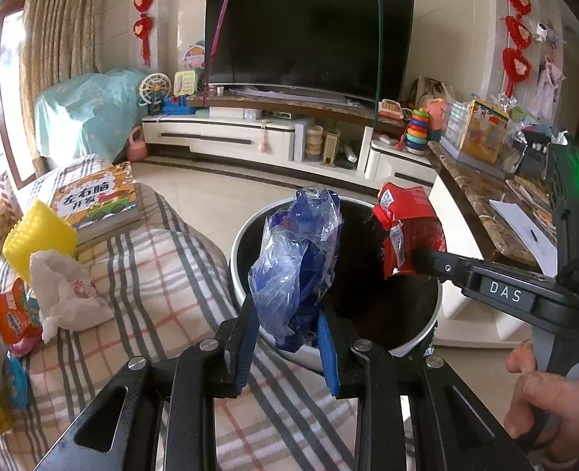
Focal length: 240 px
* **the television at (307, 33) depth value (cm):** 97.4
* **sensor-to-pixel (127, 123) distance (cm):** 131.3
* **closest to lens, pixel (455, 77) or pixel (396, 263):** pixel (396, 263)
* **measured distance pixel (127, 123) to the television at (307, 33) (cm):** 132.0
